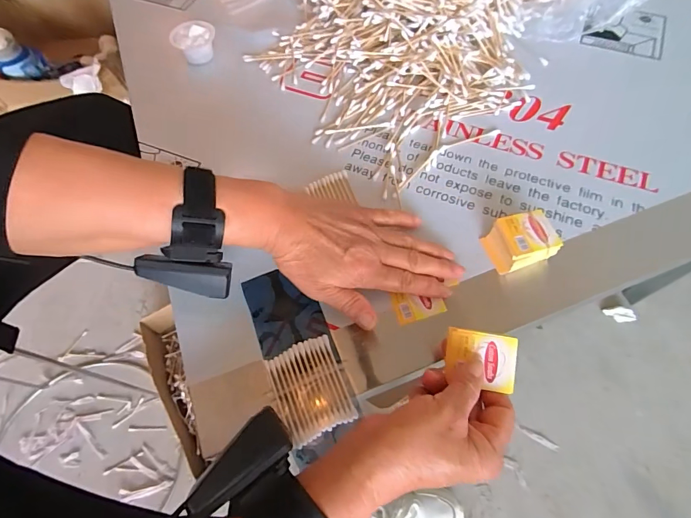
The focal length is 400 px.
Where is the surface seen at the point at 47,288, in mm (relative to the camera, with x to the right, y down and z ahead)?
(-645, 64, 866)

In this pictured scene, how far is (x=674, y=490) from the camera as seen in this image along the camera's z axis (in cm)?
67.2

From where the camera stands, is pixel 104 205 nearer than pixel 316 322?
Yes

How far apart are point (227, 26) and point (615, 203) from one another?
0.505 m

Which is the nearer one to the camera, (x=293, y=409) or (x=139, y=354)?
(x=293, y=409)

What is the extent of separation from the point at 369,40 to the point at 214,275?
330mm

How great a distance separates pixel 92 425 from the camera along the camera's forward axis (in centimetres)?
73.5

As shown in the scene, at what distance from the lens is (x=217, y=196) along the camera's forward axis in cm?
29.1

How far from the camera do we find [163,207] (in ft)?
0.892

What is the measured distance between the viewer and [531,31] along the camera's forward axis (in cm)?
50.2

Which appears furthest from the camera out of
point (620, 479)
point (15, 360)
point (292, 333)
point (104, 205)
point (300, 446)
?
point (15, 360)

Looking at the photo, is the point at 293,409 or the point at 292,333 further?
the point at 292,333

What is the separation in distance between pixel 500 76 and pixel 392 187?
19.6 centimetres

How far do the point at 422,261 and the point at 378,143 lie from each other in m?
0.160

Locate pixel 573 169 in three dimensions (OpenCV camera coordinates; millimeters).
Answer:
(235, -92, 412)

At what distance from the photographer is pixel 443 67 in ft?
1.481

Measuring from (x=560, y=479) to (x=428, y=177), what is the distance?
0.603 m

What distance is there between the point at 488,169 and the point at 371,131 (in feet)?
0.434

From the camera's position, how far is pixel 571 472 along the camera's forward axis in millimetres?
689

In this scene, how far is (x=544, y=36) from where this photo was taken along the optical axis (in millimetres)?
500

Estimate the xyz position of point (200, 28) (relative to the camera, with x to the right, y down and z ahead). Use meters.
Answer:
(-0.175, -0.280, 0.485)

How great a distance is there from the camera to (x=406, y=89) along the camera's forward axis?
454 millimetres

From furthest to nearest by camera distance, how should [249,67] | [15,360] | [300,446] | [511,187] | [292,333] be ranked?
[15,360], [249,67], [511,187], [292,333], [300,446]
